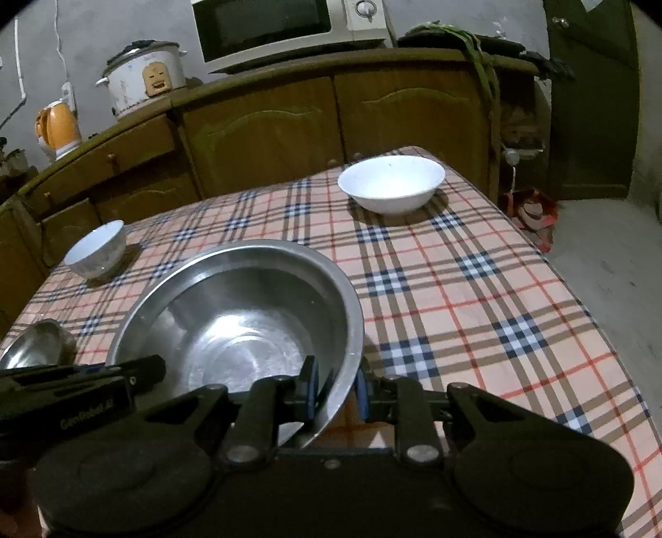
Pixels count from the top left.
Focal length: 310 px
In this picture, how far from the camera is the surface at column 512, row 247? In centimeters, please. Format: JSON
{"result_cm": 30.2}
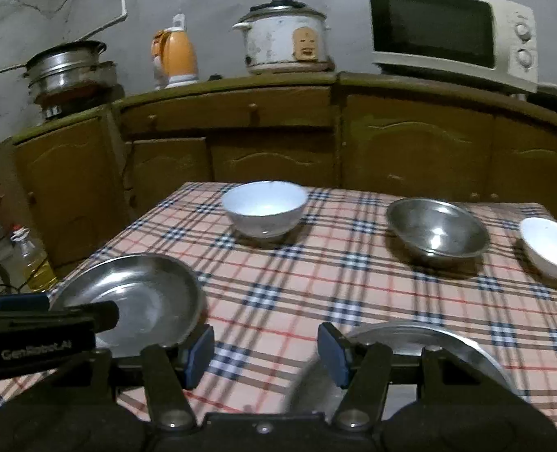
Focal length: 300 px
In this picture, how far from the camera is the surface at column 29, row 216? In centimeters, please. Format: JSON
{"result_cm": 90.6}
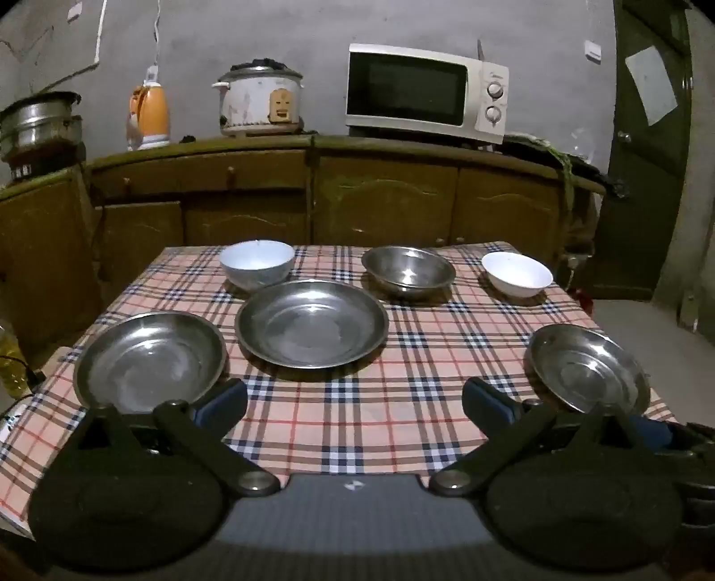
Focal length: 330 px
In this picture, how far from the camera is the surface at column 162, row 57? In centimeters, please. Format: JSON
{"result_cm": 94.7}
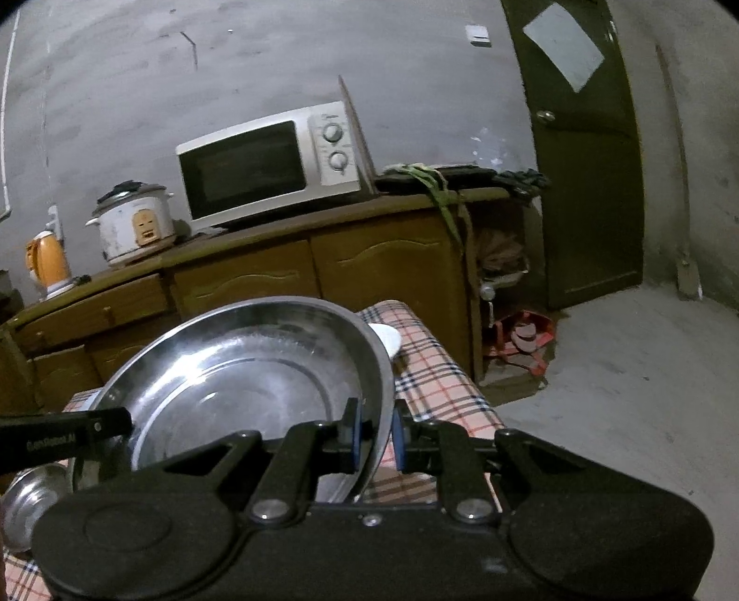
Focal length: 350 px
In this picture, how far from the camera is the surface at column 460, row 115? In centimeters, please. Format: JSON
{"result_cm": 121.2}
